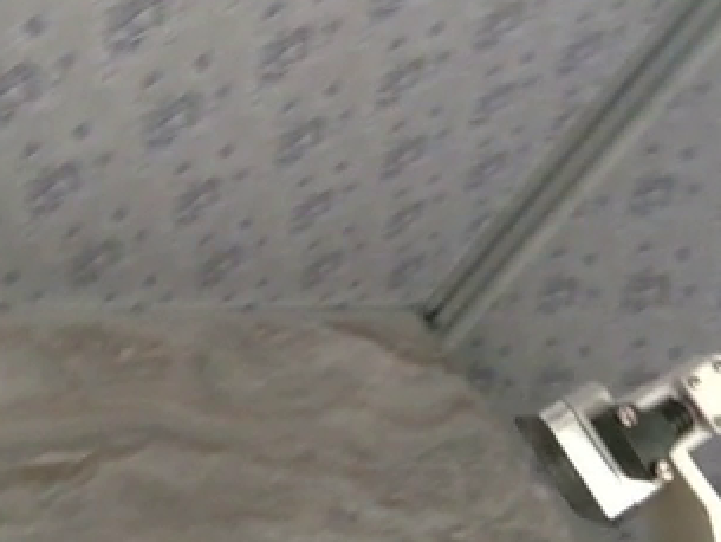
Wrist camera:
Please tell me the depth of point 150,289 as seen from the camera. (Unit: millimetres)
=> 718 millimetres from the camera.
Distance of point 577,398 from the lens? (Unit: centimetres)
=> Estimated at 29.6 centimetres.
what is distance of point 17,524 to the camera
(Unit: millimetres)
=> It's roughly 506 millimetres from the lens.
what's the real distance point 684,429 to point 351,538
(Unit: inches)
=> About 16.2 inches, straight-line.
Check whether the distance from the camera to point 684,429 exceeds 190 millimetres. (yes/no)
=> yes
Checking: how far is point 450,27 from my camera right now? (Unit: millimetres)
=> Approximately 683 millimetres.
